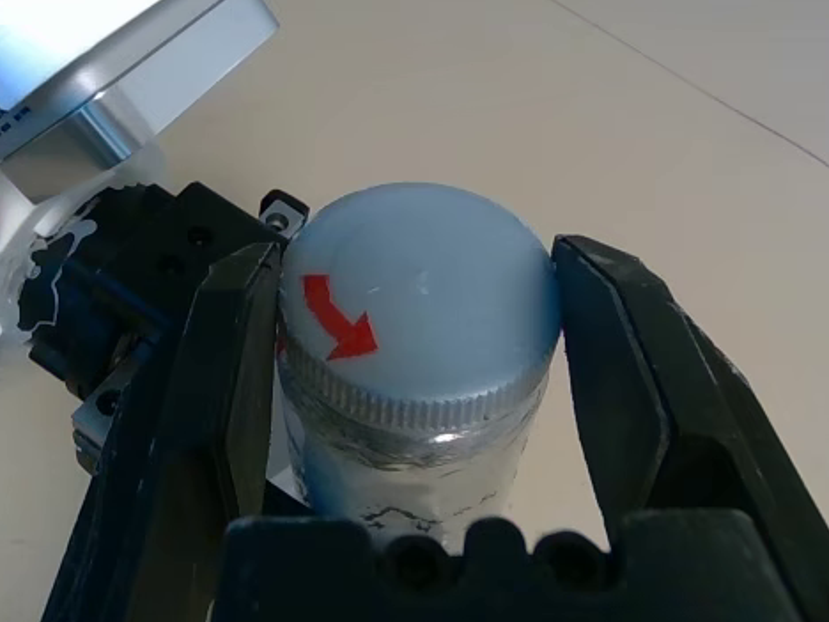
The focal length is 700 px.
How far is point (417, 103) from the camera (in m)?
0.444
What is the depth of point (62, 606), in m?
0.065
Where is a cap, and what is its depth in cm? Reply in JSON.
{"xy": [420, 298], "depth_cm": 12.0}
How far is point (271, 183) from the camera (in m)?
0.382
